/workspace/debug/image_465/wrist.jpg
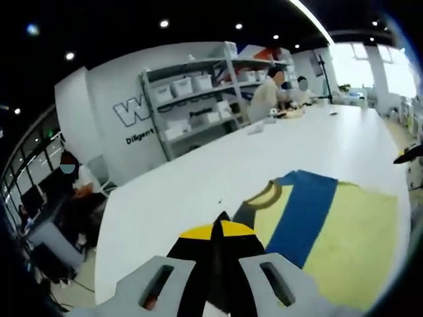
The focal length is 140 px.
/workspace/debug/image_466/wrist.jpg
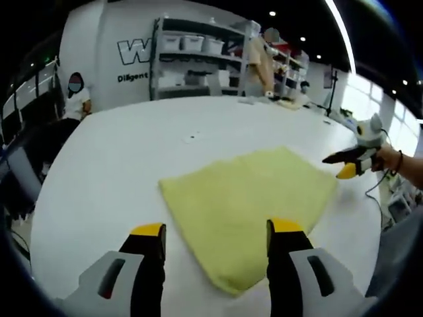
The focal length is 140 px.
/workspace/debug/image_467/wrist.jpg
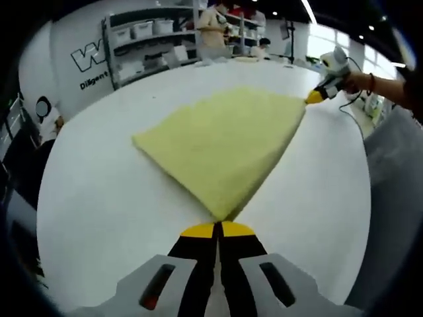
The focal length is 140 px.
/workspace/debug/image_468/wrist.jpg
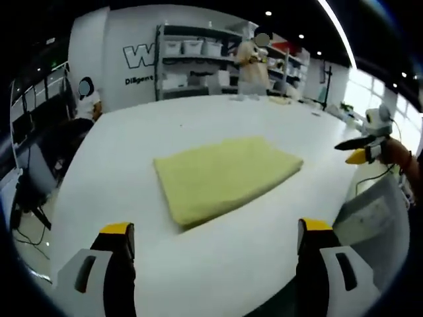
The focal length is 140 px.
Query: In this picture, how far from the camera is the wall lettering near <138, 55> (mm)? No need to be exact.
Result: 1714 millimeters
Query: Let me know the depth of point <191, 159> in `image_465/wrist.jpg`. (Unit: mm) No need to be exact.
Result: 810 millimeters
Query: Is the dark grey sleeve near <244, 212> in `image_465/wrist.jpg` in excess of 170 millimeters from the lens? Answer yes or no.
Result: yes
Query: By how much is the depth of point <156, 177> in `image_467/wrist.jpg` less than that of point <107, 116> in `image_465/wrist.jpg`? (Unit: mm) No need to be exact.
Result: 1632 millimeters
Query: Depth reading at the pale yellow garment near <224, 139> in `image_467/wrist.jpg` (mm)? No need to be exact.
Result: 198 millimeters
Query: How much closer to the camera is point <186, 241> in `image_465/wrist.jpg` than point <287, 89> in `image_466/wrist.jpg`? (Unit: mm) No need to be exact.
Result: 3052 millimeters
